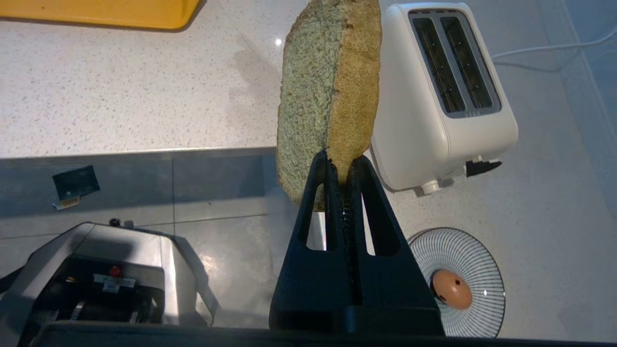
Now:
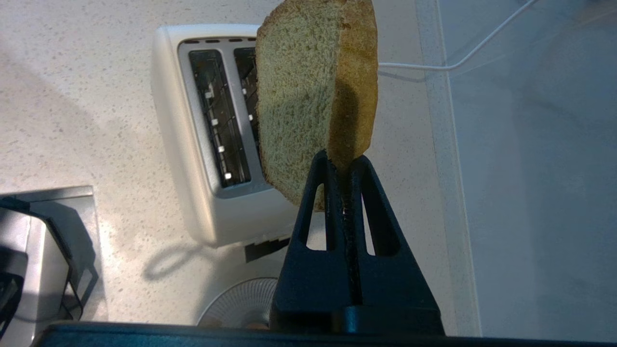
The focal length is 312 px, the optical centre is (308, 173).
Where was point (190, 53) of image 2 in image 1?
[413, 20]
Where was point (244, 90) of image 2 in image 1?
[451, 44]
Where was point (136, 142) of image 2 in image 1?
hidden
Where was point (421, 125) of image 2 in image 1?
[561, 111]
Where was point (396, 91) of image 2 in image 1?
[531, 81]
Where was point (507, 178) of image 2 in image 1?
out of view
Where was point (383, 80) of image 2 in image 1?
[517, 72]
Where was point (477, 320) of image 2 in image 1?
out of view
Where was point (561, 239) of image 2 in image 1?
out of view
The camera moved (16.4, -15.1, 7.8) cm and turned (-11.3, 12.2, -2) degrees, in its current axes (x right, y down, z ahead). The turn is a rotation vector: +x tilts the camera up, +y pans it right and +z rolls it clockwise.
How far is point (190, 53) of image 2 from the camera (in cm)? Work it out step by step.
Same point in image 1: (413, 20)
Lens distortion: small
Corrected for the turn = (413, 20) rotated by (11.3, -12.2, 2) degrees = (358, -52)
Shift in x = 358 - 190 = 168 px
Pixels from centre = 358 - 308 = 50 px
Depth = (focal length × move right - pixels from centre × move ahead) / shift = (312 × 16.4 - 50 × 7.8) / 168 = (5116.8 - 390) / 168 = 4726.8 / 168 = 28.1 cm
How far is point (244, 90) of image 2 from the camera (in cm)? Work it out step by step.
Same point in image 1: (451, 44)
Lens distortion: small
Corrected for the turn = (451, 44) rotated by (11.3, -12.2, 2) degrees = (392, -18)
Shift in x = 392 - 244 = 148 px
Pixels from centre = 392 - 308 = 84 px
Depth = (focal length × move right - pixels from centre × move ahead) / shift = (312 × 16.4 - 84 × 7.8) / 148 = (5116.8 - 655.2) / 148 = 4461.6 / 148 = 30.1 cm
